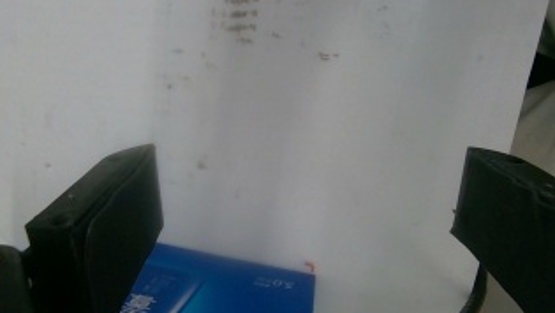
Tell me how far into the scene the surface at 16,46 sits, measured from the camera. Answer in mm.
346 millimetres.
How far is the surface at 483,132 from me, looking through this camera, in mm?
315 millimetres.
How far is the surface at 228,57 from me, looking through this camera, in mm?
326 millimetres.
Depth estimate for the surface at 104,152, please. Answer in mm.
355 millimetres.
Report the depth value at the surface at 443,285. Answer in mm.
343 millimetres.
